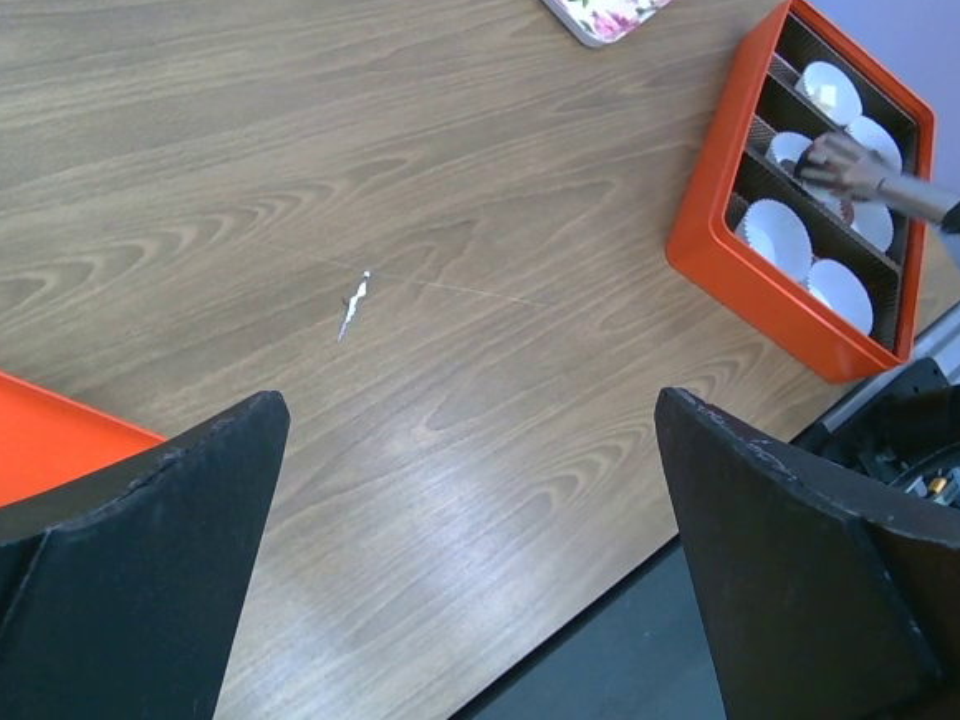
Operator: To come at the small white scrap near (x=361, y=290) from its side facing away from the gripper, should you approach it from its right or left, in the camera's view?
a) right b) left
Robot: b
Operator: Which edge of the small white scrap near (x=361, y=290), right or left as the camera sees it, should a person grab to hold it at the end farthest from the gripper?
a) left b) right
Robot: a
